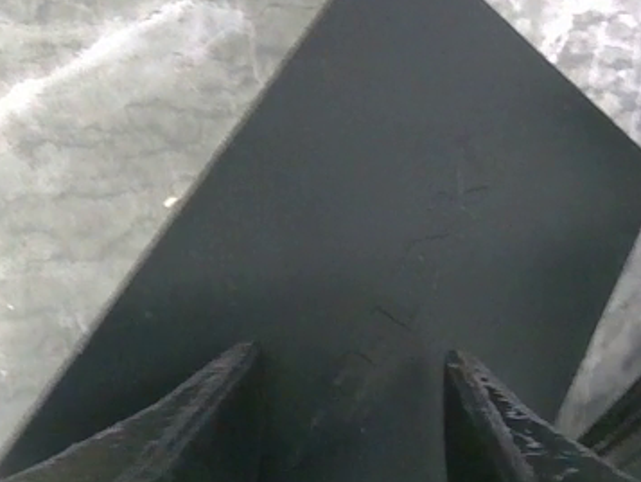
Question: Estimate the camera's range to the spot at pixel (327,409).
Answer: approx. 159 mm

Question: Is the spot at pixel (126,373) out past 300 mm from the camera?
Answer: no

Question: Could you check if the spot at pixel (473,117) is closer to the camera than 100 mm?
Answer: no

